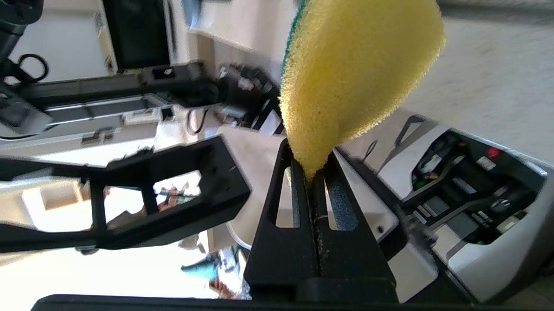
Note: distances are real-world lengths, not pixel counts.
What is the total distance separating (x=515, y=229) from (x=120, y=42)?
1.728 m

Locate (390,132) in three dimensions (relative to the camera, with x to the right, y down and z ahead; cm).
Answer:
(48.7, -9.4, 119.4)

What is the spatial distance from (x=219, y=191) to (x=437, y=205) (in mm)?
894

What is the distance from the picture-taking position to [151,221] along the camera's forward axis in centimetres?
24.1

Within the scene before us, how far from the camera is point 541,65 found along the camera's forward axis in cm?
21.3

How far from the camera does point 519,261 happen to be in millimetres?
841

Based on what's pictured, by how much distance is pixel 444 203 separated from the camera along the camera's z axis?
36.11 inches

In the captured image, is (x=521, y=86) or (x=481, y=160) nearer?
(x=521, y=86)

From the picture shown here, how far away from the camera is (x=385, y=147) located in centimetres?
121.1

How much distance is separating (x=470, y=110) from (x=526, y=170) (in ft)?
2.455

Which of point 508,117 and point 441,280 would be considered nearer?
point 508,117

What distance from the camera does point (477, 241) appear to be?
940 mm

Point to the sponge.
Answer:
(359, 64)

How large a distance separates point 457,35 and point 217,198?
27.9 centimetres

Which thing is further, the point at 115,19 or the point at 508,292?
the point at 115,19

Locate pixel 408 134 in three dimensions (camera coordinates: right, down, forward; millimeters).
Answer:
(518, -81, 1090)

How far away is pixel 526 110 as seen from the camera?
8.82 inches

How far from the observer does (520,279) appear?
0.865m
